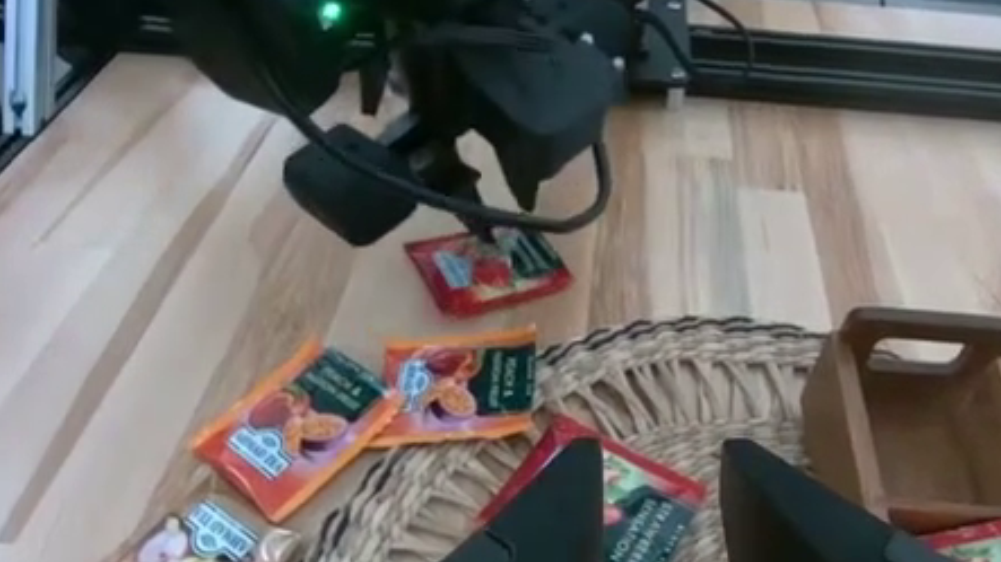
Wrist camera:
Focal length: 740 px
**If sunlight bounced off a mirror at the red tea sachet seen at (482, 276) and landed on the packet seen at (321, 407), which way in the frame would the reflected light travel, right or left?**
left

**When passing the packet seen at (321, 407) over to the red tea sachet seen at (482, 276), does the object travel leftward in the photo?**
no

